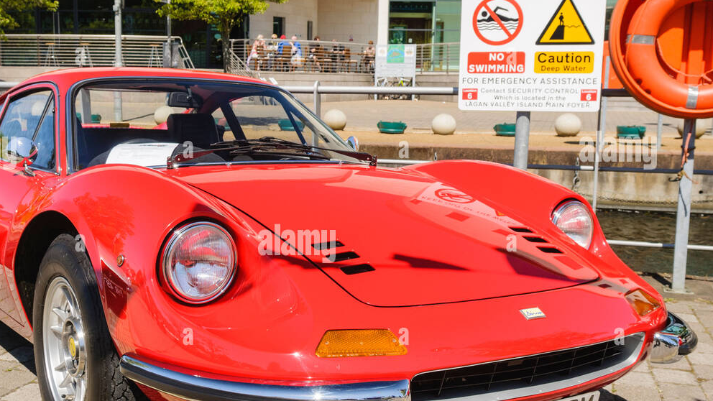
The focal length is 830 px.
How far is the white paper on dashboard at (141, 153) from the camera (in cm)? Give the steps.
Edge pixels: (108, 154), (172, 154)
True size ≈ 28.0 cm
Apparent size = 172 − 108 = 64 px
Depth = focal length × true size / apparent size = 830 × 28.0 / 64 = 363.1 cm
